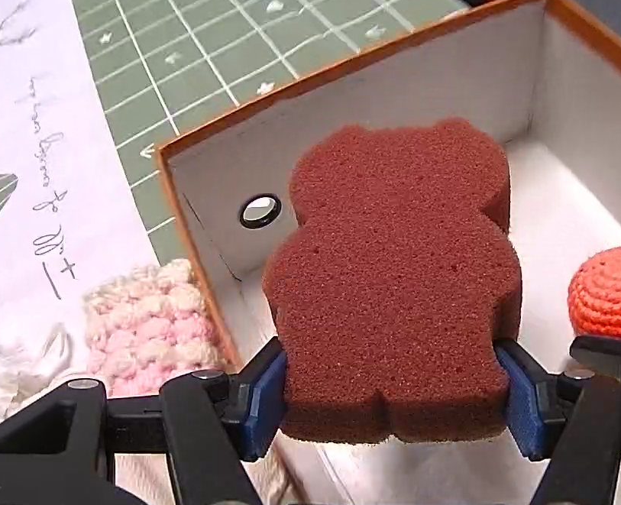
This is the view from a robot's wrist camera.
which one closer to camera, the spot at pixel column 305, row 108 or the spot at pixel column 250, row 216?
Answer:
spot at pixel column 305, row 108
closest to cam between the spot at pixel column 122, row 144 and the spot at pixel column 425, row 445?
Answer:
spot at pixel column 425, row 445
Is it more than 60 centimetres from the camera to the spot at pixel column 616, row 163? (Y/N)
Answer:
N
Straight-line distance, the spot at pixel column 98, row 27 to the spot at pixel column 305, row 108? [cm] Number only.
Answer:
38.4
